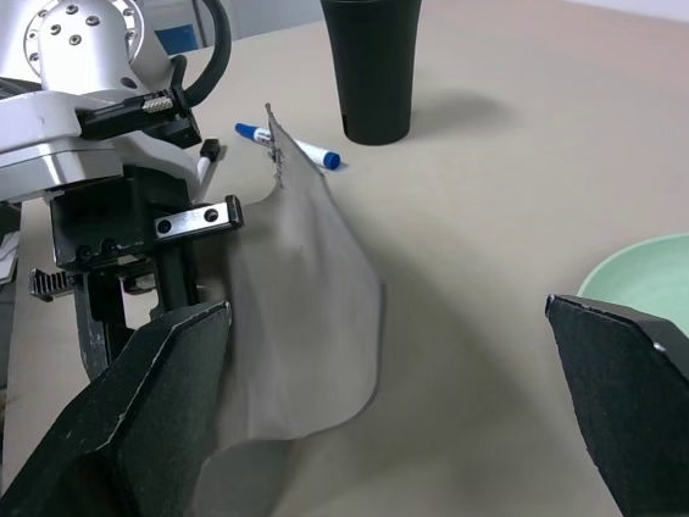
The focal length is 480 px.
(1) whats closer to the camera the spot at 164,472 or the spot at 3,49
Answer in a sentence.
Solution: Of the spot at 164,472 and the spot at 3,49, the camera is closer to the spot at 164,472.
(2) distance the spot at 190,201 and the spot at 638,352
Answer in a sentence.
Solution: A string stretched from the spot at 190,201 to the spot at 638,352 would measure 18.1 cm.
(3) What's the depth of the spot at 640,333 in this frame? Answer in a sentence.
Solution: The camera is separated from the spot at 640,333 by 7.4 cm.
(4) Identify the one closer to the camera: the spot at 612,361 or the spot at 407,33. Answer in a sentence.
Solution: Of the spot at 407,33 and the spot at 612,361, the one nearer the lens is the spot at 612,361.
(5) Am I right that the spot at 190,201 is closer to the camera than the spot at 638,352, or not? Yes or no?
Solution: no
